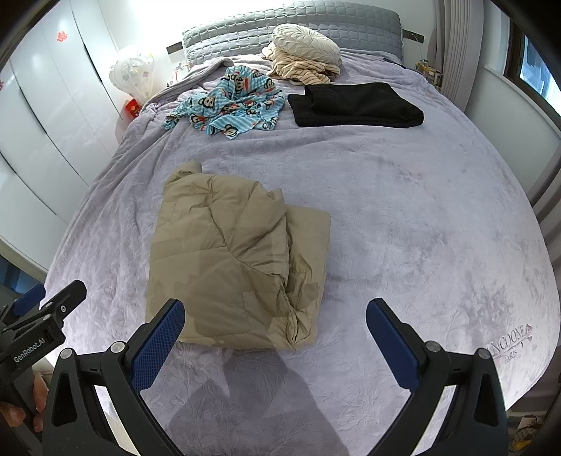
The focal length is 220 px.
range to the black folded garment = 57.2 cm
blue striped cartoon-print garment (x, y) = [231, 105]
